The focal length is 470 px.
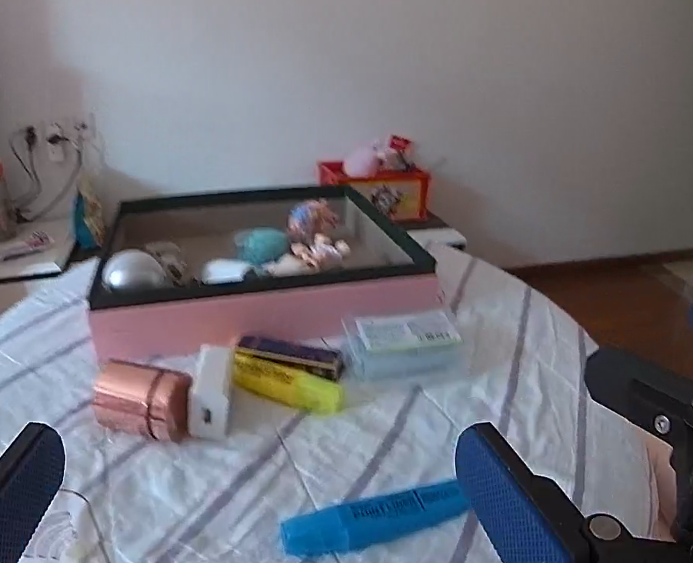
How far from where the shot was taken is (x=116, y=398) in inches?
9.84

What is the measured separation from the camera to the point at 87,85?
48.02 inches

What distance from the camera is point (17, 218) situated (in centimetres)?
126.5

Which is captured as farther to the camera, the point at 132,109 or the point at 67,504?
the point at 132,109

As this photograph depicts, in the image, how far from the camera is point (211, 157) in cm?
146.3

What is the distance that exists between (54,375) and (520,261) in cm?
209.5

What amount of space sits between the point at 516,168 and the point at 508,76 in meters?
0.386

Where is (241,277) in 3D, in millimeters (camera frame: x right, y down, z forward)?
(-80, -3, 356)

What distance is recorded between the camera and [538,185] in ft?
6.444

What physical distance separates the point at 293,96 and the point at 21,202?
0.971m

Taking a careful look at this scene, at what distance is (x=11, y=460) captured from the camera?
73 millimetres

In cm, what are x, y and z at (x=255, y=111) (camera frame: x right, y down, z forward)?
(-27.9, -55.5, 144.8)

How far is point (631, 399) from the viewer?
0.119 m

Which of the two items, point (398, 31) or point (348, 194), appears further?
point (398, 31)

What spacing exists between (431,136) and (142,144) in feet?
3.374

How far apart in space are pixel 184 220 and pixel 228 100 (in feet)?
3.362

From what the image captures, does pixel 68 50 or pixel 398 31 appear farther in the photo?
pixel 398 31

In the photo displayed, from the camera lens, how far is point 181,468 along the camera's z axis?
246mm

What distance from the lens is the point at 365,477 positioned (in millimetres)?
256

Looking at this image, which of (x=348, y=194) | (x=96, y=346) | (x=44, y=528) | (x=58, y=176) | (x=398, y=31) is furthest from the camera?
(x=398, y=31)

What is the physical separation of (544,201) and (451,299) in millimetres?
1806

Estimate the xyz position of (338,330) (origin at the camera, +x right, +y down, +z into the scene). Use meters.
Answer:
(-0.007, 0.039, 0.384)

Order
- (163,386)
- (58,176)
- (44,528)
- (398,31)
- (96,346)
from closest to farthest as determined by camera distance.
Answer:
(44,528)
(163,386)
(96,346)
(58,176)
(398,31)
